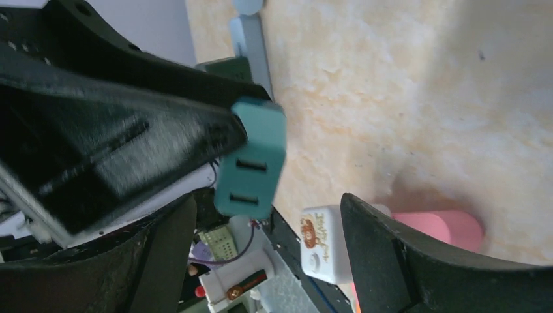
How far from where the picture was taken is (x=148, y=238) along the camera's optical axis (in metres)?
0.089

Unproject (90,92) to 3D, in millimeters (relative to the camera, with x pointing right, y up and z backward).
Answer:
(-61, 22, -91)

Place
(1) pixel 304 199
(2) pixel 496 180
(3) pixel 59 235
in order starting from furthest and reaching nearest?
1. (1) pixel 304 199
2. (2) pixel 496 180
3. (3) pixel 59 235

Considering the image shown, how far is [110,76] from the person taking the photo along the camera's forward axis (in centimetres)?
14.1

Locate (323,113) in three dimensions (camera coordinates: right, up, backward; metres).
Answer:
(0.050, 0.049, -0.305)

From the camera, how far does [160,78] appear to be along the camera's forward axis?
0.455ft

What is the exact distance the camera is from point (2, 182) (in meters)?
0.096

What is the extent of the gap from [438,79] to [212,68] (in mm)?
241

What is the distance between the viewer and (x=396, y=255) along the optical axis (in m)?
0.082

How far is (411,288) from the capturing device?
0.241ft

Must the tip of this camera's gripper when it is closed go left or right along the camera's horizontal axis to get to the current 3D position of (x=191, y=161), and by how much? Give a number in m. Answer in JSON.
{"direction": "left", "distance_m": 0.027}

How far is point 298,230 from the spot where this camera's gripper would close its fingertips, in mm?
351

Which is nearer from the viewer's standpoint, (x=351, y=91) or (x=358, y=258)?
(x=358, y=258)

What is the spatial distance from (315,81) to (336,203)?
0.483 ft

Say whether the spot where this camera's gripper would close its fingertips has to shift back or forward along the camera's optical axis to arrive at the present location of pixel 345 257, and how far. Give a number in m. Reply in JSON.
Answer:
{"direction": "forward", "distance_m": 0.052}

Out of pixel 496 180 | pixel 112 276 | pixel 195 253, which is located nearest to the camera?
pixel 112 276

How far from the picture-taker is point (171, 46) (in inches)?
26.17

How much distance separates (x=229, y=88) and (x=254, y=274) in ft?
1.924

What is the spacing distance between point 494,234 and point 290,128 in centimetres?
24.9

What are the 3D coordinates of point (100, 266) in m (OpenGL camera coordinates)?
(-0.041, -0.025, -0.065)

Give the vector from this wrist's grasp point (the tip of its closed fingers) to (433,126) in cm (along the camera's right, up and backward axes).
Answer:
(11.5, 4.3, -4.9)

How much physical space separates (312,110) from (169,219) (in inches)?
9.51

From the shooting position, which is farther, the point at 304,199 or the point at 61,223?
the point at 304,199

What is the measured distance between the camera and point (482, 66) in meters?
0.159

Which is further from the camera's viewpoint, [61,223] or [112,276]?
[61,223]

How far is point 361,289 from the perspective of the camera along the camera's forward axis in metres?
0.113
